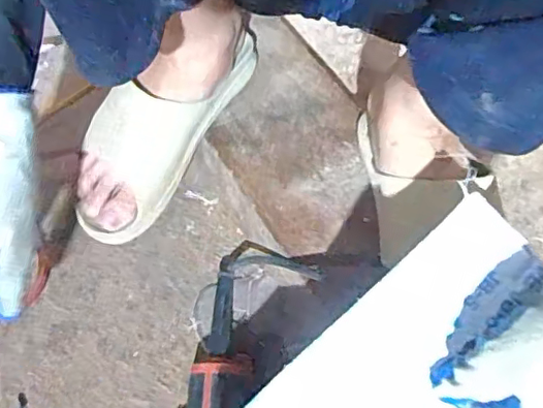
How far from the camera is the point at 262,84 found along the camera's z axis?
0.556 meters

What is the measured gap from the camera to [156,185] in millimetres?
484

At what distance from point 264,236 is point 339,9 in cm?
18.6

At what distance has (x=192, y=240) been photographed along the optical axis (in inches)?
20.75

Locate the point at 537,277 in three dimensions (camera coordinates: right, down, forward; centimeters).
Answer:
(15.0, 4.1, 36.9)

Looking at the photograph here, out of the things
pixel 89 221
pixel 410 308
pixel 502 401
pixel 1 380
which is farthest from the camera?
pixel 89 221

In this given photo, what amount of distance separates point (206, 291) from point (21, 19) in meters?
0.262

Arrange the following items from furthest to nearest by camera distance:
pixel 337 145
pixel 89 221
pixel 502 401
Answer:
pixel 337 145 > pixel 89 221 > pixel 502 401

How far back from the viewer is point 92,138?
49.0cm

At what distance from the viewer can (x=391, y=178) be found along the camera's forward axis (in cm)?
44.9

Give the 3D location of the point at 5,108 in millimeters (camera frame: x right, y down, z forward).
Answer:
(-178, -64, 376)

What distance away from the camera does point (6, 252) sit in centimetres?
37.9

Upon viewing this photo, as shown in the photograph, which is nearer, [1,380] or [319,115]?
[1,380]

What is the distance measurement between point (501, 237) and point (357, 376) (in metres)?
0.116

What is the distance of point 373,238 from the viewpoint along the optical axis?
497 millimetres

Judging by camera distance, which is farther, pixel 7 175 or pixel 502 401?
pixel 7 175

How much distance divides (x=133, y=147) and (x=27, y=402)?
215 millimetres

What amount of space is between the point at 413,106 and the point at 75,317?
307 millimetres

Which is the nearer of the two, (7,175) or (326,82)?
(7,175)

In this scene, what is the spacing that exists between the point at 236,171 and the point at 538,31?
306 mm

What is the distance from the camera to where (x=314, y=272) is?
0.465 metres

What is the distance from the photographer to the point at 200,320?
49.0cm

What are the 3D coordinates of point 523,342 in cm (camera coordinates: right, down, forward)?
(11.8, 6.5, 30.8)
